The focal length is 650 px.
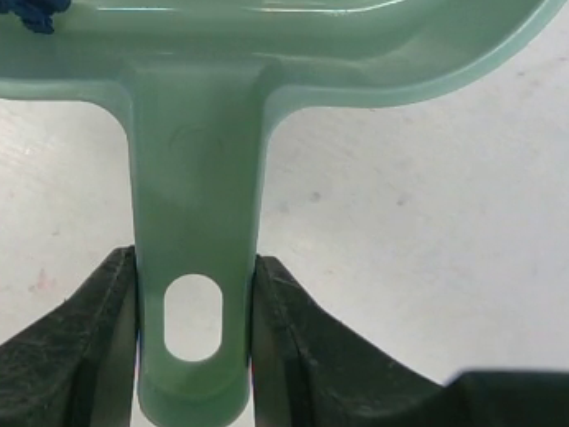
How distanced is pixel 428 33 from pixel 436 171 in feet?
0.48

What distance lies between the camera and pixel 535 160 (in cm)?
28.6

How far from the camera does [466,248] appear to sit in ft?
0.97

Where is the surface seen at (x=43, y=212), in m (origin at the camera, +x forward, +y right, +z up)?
(0.233, -0.090, 0.000)

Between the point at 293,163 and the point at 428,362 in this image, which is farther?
the point at 428,362

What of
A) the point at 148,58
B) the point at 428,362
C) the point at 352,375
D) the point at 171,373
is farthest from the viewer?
the point at 428,362

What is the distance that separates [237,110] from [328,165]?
14.0cm

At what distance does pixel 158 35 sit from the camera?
132 mm

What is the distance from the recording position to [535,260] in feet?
1.01

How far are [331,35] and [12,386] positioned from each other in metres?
0.10

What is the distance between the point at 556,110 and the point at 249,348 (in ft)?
0.64

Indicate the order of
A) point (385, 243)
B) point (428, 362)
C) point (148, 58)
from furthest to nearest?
point (428, 362) > point (385, 243) > point (148, 58)

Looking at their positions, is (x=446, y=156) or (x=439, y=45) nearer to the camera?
(x=439, y=45)

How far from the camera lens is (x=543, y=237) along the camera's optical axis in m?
0.30

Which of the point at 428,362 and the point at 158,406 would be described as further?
the point at 428,362

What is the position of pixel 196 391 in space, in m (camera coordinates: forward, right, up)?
(0.142, -0.019, -0.039)

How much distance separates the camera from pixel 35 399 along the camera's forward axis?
6.5 centimetres

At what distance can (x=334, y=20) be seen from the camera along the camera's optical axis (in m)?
0.14

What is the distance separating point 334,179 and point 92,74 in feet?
0.51

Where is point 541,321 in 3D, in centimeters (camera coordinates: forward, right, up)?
(32.6, 12.2, -5.1)

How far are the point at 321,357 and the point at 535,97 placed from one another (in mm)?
219

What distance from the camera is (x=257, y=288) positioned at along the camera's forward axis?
122 mm

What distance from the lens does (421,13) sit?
138 mm
